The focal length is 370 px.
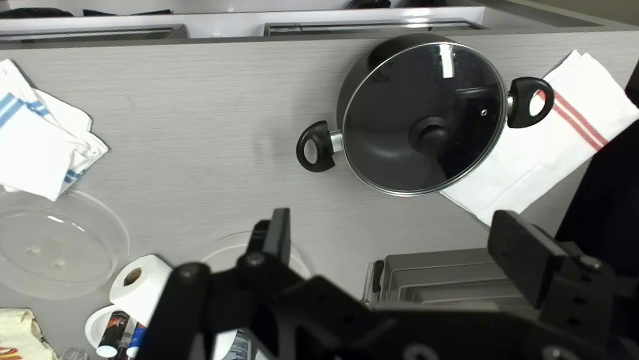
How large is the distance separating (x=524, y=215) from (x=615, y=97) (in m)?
0.286

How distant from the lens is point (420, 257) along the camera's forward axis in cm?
84.0

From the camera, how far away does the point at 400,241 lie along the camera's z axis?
0.825 m

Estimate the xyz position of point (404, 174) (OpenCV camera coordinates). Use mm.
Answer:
(140, -11, 609)

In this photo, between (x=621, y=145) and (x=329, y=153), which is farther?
(x=621, y=145)

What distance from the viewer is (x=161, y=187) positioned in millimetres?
681

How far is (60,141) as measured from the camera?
1.872ft

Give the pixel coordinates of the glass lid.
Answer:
(390, 115)

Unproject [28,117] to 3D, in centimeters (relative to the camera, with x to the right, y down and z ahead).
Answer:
(-43.8, -9.5, 55.0)

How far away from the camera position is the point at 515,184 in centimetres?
76.3

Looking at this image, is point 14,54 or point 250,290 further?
point 14,54

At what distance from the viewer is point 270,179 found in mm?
695

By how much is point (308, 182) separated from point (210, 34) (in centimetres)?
41.1

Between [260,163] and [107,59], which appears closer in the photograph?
[107,59]

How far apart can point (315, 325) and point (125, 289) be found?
0.755 meters

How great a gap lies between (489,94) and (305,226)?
1.413 ft

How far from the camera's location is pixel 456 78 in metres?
0.505

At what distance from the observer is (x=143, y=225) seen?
0.726 metres
